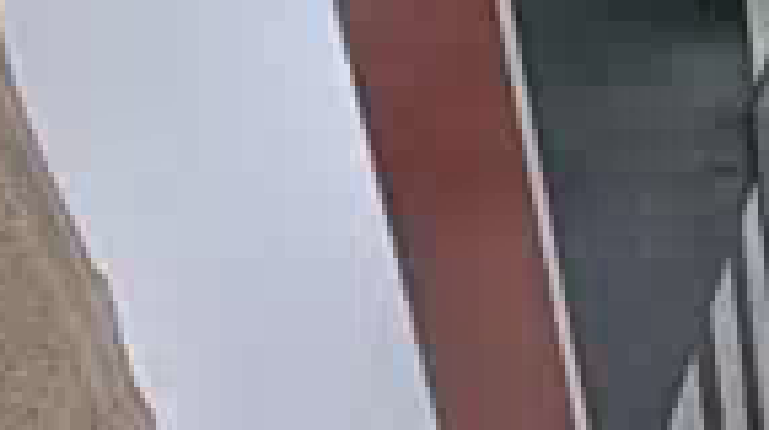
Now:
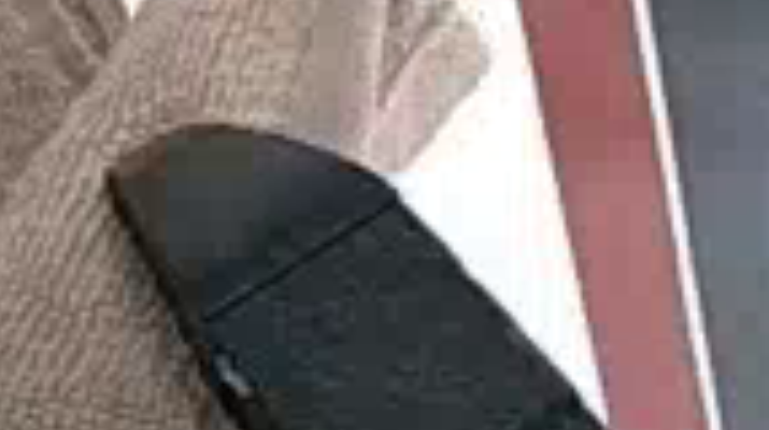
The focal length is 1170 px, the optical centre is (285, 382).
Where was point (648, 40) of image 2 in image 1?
[520, 80]
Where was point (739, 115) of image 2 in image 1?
[609, 155]
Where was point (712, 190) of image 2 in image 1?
[584, 227]
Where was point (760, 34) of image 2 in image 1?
[628, 79]
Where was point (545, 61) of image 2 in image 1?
[420, 98]
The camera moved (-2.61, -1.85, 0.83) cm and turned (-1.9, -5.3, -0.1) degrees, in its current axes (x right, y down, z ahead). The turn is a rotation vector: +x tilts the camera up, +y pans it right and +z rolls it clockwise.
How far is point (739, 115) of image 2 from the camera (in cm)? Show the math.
Match in image 1: (609, 155)
Lens distortion: small
With the camera's turn undone = (609, 155) rotated by (1.9, 5.3, 0.1) degrees = (732, 107)
Shift in y = 107 - 115 = -8 px, too small to triangulate
Depth ≈ 368.8 cm
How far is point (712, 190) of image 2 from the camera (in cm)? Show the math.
Match in image 1: (584, 227)
Lens distortion: small
With the camera's turn undone = (584, 227) rotated by (1.9, 5.3, 0.1) degrees = (705, 183)
Shift in x = 705 - 712 = -7 px, too small to triangulate
Depth ≈ 344.2 cm
